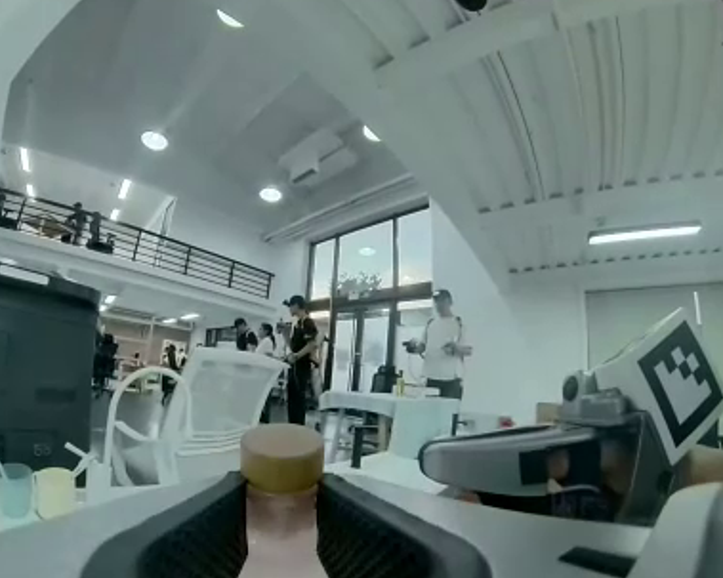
Say the depth of the surface at (x=287, y=145). I need it in cm. Answer: 529 cm
Using depth, how far is the surface at (x=449, y=140) from the surface at (x=115, y=193) (cm)? Answer: 615 cm
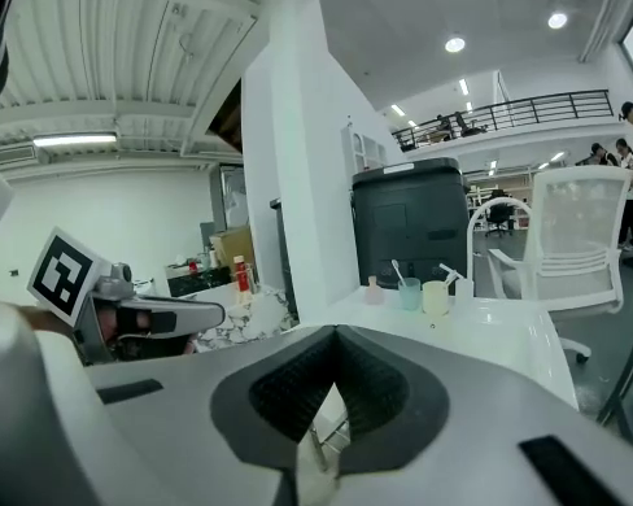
Say the depth of the surface at (x=477, y=170). I need it in cm. Answer: 417 cm
Using depth, how far is the surface at (x=306, y=69) from the surface at (x=396, y=91) (cm)? Answer: 567 cm
